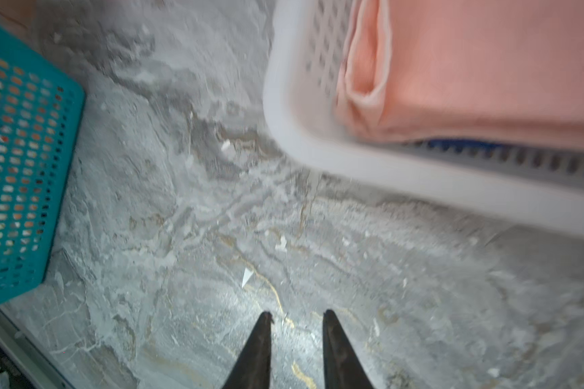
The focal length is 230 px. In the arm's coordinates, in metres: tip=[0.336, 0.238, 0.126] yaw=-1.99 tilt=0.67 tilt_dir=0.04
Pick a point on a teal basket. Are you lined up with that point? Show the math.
Teal basket: at (36, 100)
Spot straight below the gripper: (294, 324)
Error right in the picture ≈ -0.346 m
Error up in the picture ≈ 0.177 m
Picture right, in the arm's axes = (cos(yaw), sin(yaw)) = (cos(-1.99), sin(-1.99)) = (-0.407, -0.913)
Picture up, in the arm's axes = (-sin(yaw), cos(yaw)) = (0.913, -0.407)
Move = error right * picture right + error up * picture up = -0.346 * (-0.407, -0.913) + 0.177 * (0.913, -0.407) = (0.302, 0.244) m
Target = tip + move = (0.336, 0.238) + (0.302, 0.244) = (0.638, 0.482) m
Distance to move = sqrt(0.302^2 + 0.244^2) = 0.388 m
Lined up (within 0.02 m)? 0.388 >= 0.02, so no
